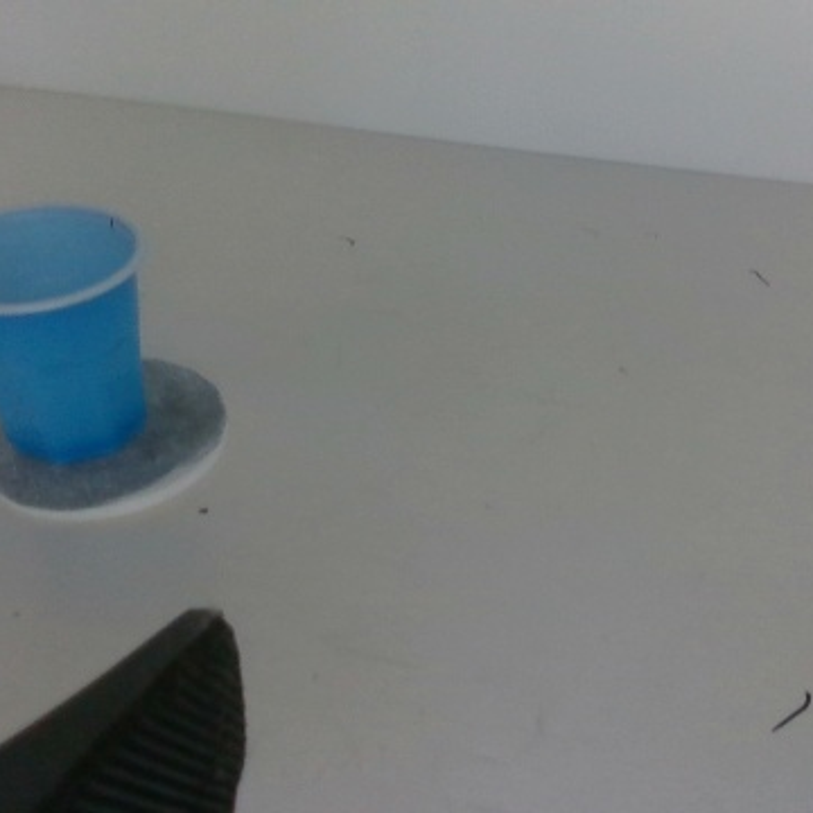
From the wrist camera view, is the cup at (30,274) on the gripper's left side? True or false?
True
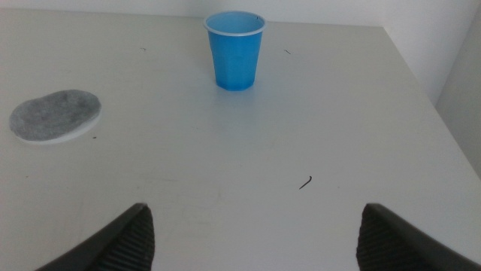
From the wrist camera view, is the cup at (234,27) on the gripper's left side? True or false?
True
